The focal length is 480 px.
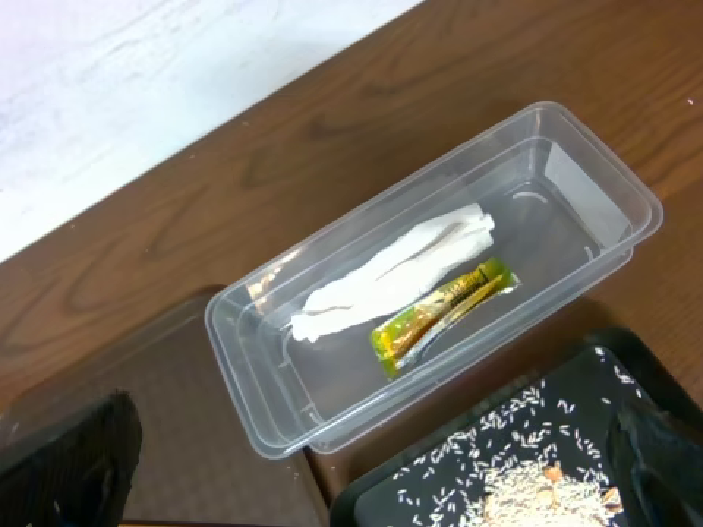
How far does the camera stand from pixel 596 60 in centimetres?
47.6

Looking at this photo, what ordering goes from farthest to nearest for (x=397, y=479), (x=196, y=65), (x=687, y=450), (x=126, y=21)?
1. (x=196, y=65)
2. (x=126, y=21)
3. (x=397, y=479)
4. (x=687, y=450)

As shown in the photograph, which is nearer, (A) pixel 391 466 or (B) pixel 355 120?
(A) pixel 391 466

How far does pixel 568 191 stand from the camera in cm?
40.0

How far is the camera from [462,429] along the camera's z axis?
0.38 meters

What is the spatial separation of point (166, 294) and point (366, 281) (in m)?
0.22

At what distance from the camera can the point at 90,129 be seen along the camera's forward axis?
48.7 cm

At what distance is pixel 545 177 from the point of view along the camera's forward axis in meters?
0.42

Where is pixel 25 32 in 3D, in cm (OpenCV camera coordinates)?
(-26.5, -18.8, 39.1)

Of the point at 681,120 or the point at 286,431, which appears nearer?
the point at 286,431

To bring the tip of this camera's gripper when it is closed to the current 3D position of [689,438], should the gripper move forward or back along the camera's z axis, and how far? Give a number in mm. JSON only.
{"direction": "back", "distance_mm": 23}

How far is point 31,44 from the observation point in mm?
400

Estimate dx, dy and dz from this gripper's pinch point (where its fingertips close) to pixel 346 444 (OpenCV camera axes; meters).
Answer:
(-0.007, 0.118, 0.307)

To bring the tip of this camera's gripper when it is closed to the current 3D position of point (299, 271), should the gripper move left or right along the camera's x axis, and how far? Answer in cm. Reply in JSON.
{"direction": "left", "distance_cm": 4.6}

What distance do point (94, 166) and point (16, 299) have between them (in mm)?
178

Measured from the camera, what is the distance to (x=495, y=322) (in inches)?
14.51

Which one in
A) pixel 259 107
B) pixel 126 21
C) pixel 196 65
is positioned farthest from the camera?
pixel 259 107

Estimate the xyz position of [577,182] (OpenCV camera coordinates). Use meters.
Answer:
(0.185, -0.066, 0.380)

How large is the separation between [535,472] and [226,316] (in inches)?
10.42

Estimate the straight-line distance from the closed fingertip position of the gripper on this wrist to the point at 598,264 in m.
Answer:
0.31

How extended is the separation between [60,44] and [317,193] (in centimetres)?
25.7

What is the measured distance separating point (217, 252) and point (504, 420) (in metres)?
0.32

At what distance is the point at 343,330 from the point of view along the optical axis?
43.3 centimetres

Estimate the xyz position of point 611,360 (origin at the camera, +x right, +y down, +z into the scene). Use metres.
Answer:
(0.208, 0.078, 0.372)

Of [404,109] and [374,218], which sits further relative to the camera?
[404,109]

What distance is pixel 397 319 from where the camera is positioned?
404 mm

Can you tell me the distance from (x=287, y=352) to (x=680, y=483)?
387 millimetres
